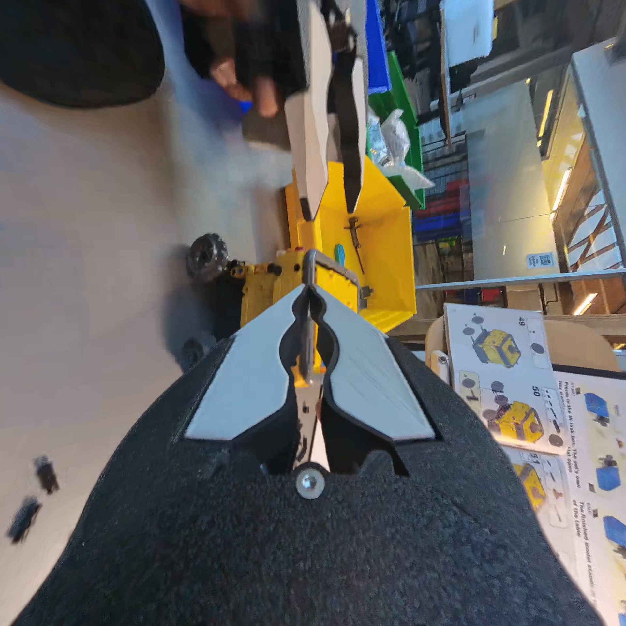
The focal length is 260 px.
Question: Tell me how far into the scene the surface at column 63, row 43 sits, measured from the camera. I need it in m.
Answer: The surface at column 63, row 43 sits about 0.144 m away.

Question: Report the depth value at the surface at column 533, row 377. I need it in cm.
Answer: Maybe 33.1 cm.

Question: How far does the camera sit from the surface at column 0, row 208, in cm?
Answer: Looks like 13.3 cm.

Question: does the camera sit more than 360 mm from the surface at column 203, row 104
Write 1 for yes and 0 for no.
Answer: 0

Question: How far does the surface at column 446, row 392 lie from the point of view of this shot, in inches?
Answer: Approximately 3.0 in.

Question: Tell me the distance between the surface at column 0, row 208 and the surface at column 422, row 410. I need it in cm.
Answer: Somewhere around 21.3 cm.

